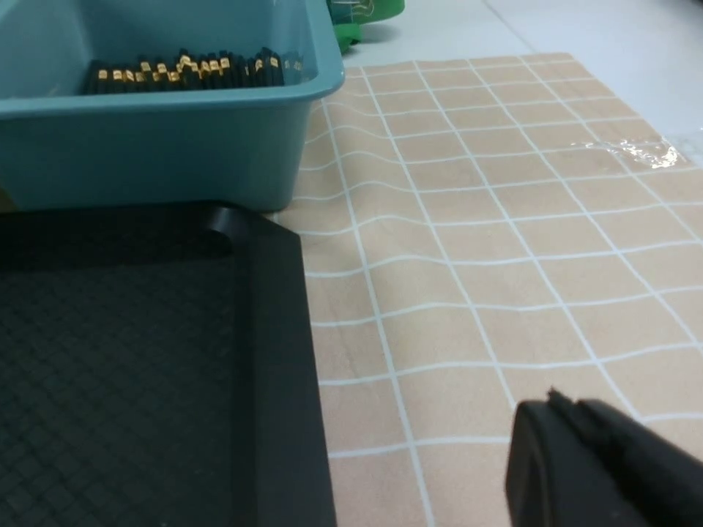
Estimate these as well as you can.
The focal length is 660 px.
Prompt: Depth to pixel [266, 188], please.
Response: I'd say 16.0 in.

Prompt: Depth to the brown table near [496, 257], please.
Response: I'd say 15.2 in.

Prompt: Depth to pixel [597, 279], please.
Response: I'd say 14.6 in.

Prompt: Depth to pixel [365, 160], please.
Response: I'd say 18.7 in.

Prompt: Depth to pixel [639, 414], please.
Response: I'd say 11.6 in.

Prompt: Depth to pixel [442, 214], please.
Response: I'd say 16.5 in.

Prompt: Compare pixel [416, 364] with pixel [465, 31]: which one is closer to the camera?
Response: Going with pixel [416, 364].

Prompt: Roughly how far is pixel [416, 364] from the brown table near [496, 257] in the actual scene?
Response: They're about 4.0 in apart.

